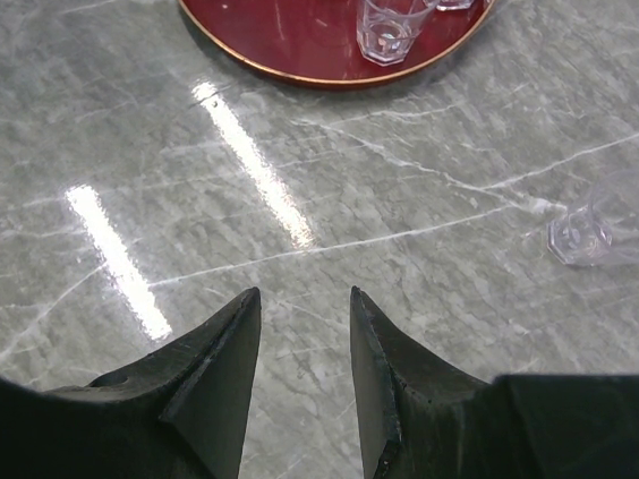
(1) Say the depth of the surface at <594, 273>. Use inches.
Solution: It's 13.9 inches away.
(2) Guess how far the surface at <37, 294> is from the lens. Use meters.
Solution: It's roughly 0.338 meters from the lens.
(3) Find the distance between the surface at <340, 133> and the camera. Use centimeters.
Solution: Approximately 37.4 centimeters.
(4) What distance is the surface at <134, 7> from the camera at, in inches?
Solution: Around 15.6 inches.
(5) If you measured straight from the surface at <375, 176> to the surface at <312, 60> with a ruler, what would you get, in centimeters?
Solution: Estimated: 11.5 centimeters.
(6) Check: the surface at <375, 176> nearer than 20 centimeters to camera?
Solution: nope
